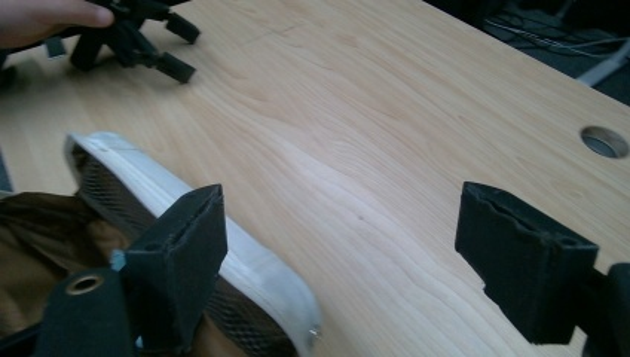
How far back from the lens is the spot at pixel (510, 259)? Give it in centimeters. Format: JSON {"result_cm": 7.6}
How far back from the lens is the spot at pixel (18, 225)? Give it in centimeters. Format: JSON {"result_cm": 22.1}
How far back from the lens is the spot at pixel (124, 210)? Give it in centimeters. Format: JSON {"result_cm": 21.9}
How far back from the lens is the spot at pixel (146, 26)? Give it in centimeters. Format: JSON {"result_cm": 46.5}
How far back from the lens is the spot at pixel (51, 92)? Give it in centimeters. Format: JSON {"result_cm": 37.6}
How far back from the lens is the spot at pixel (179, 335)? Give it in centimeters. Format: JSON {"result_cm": 6.7}
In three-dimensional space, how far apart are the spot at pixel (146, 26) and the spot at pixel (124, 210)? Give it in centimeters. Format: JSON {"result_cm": 36.4}
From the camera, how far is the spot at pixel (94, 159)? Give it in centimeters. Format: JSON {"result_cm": 21.6}
